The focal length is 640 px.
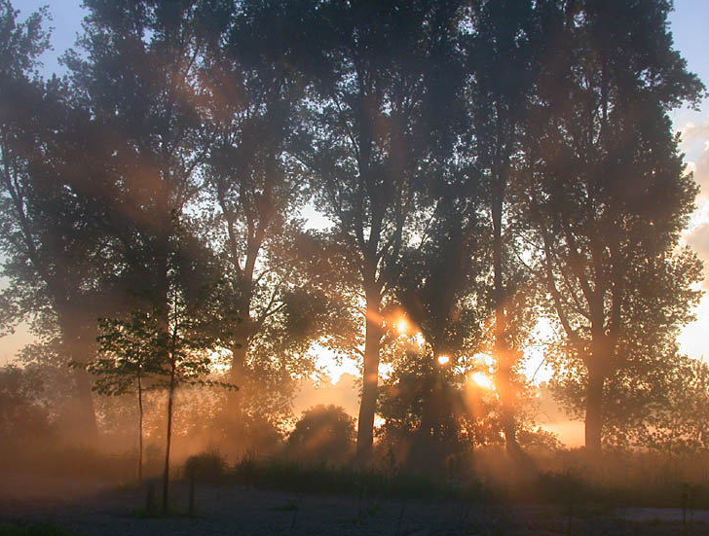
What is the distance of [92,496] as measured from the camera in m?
17.4

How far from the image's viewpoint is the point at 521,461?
961 inches

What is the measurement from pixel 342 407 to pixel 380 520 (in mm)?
15116

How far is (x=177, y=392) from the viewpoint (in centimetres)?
2883

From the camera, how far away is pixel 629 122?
25.4 metres

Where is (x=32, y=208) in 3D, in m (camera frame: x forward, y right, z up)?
(25.40, -12.81, 2.36)

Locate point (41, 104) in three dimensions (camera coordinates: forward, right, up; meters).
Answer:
(27.27, -13.39, 6.99)

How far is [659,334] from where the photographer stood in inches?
998

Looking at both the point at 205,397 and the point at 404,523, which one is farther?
the point at 205,397

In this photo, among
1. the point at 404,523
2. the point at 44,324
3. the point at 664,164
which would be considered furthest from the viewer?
the point at 44,324

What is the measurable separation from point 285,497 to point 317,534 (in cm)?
523

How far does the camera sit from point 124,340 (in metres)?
14.7

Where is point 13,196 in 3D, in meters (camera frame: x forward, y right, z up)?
(28.20, -15.09, 3.14)

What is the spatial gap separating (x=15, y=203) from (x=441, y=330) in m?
19.6

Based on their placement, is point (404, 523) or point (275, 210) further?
point (275, 210)

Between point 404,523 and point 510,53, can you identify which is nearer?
point 404,523

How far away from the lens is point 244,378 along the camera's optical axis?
27.0 m

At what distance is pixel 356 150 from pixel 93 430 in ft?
53.3

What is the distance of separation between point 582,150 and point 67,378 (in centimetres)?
2730

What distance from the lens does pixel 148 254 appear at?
963 inches

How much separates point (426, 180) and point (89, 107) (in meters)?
14.5

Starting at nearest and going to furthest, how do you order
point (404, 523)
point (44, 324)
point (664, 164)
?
point (404, 523), point (664, 164), point (44, 324)

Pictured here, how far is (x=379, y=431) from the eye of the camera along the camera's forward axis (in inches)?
978
